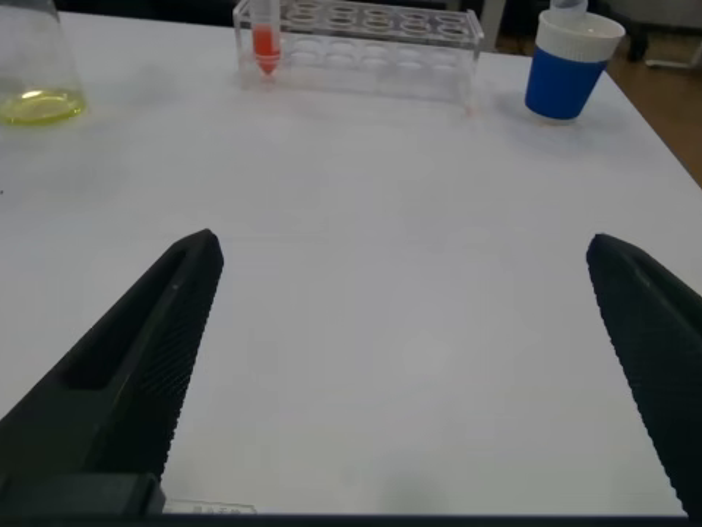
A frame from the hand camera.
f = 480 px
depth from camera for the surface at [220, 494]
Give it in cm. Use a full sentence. The surface at [220, 494] lies at roughly 21.1 centimetres from the camera.
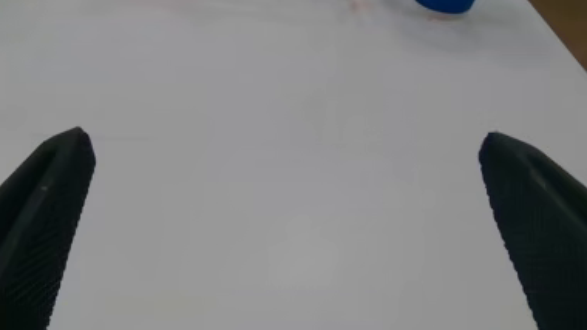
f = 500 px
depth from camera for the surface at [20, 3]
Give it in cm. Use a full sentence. The surface at [20, 3] lies at roughly 42.4 centimetres from the camera.
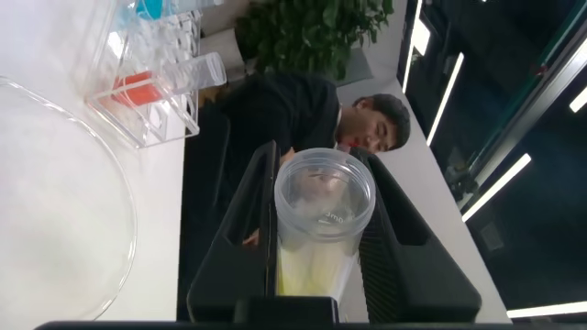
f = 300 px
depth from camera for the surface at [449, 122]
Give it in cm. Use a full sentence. The surface at [449, 122] lies at roughly 466.3 centimetres from the camera.
